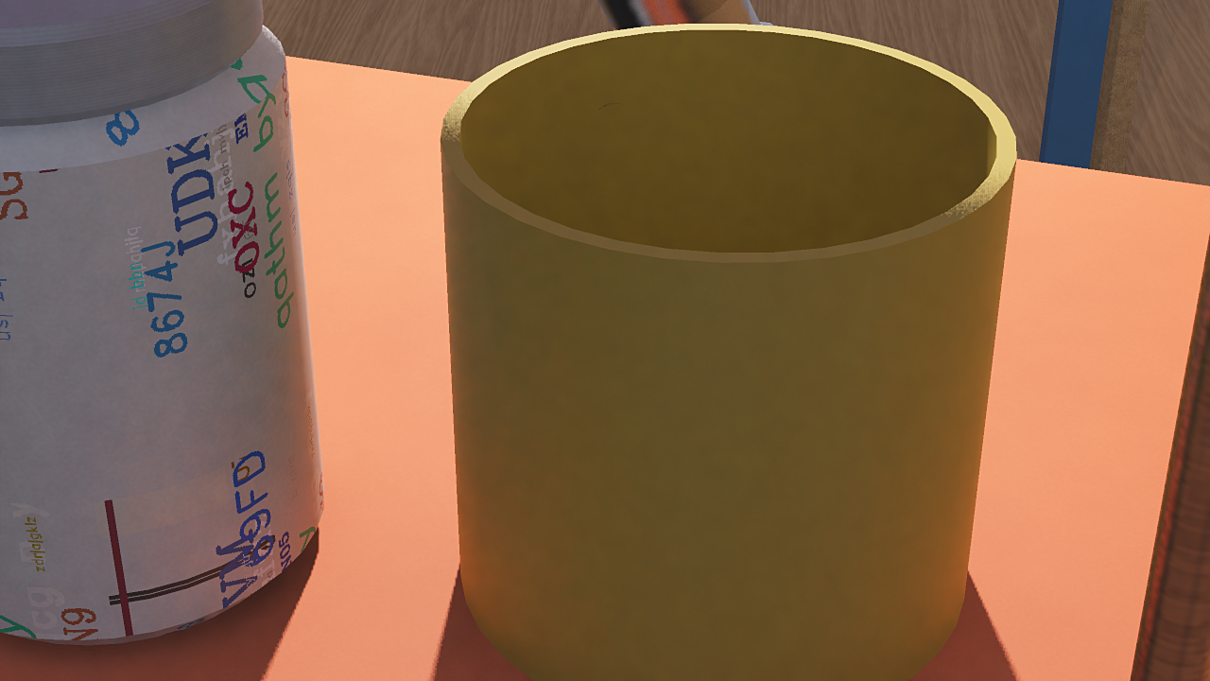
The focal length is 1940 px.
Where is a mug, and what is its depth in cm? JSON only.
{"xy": [720, 382], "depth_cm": 27.9}
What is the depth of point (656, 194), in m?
0.360
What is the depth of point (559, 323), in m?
0.284
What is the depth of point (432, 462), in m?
0.379
